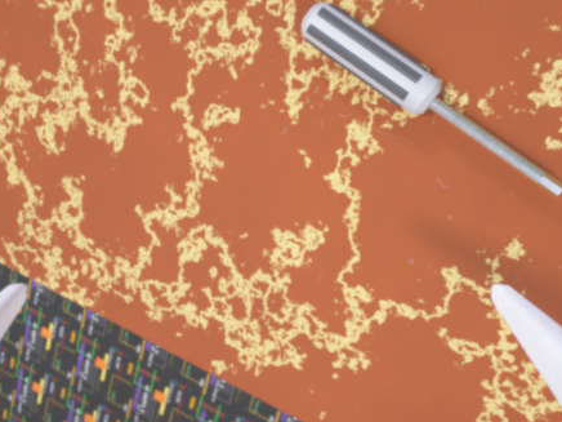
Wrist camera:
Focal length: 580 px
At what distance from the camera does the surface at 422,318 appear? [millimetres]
309
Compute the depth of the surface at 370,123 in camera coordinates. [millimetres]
291
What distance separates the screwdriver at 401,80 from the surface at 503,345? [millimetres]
141
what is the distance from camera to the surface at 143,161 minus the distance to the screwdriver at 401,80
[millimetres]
84
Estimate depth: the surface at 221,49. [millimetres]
309
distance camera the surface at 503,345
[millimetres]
297
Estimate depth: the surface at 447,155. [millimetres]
282
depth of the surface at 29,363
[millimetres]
1581
